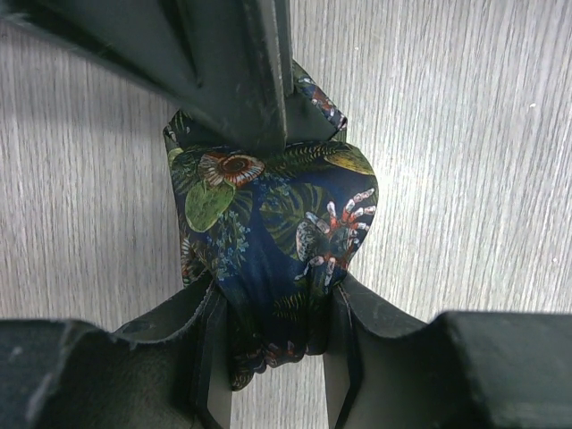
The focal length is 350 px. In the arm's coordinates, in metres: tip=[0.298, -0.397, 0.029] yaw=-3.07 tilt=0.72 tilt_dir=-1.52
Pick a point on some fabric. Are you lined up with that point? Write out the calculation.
Fabric: pixel (277, 225)
Spot straight below the gripper: (278, 259)
Offset right in the picture ≈ -0.001 m
Offset up in the picture ≈ 0.023 m
Picture right, in the arm's axes = (cos(yaw), sin(yaw)) = (cos(-3.07), sin(-3.07)) = (-0.997, -0.072)
Picture up, in the arm's axes = (-sin(yaw), cos(yaw)) = (0.072, -0.997)
Move = offset right × picture right + offset up × picture up = -0.001 × (-0.997, -0.072) + 0.023 × (0.072, -0.997) = (0.003, -0.023) m
Goal = tip + move = (0.298, -0.397) + (0.003, -0.023) = (0.301, -0.420) m
Distance to move = √(0.003² + (-0.023)²) = 0.023 m
Lined up (within 0.02 m)? 0.023 ≥ 0.02, so no
